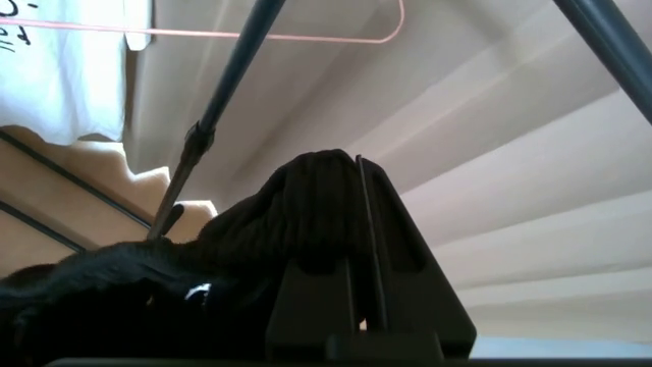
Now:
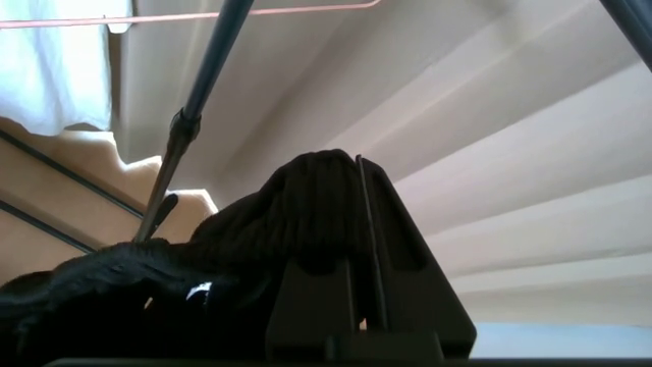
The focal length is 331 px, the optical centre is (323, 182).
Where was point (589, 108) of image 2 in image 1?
[584, 127]
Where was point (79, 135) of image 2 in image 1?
[91, 145]
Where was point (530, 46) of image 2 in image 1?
[526, 68]
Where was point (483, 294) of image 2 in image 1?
[485, 310]
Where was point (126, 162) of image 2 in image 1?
[135, 173]
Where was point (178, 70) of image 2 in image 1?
[190, 85]
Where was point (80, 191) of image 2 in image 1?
[89, 200]
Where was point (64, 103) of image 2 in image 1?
[80, 114]
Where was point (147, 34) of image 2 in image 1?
[163, 52]
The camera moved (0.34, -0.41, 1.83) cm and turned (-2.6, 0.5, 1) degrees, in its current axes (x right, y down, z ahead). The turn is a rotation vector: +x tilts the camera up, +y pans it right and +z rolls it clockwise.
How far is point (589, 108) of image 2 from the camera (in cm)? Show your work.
Match in image 1: (584, 127)
Lens distortion: small
Without the rotation = (584, 127) rotated by (2.6, -0.5, -1) degrees = (581, 107)
Disparity in x = 581 − 589 = -8 px, too small to triangulate
Estimated depth ≈ 41.6 cm
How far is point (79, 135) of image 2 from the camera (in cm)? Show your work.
Match in image 1: (91, 145)
Lens distortion: small
Without the rotation = (91, 145) rotated by (2.6, -0.5, -1) degrees = (85, 134)
Disparity in x = 85 − 79 = 6 px, too small to triangulate
Estimated depth ≈ 102.9 cm
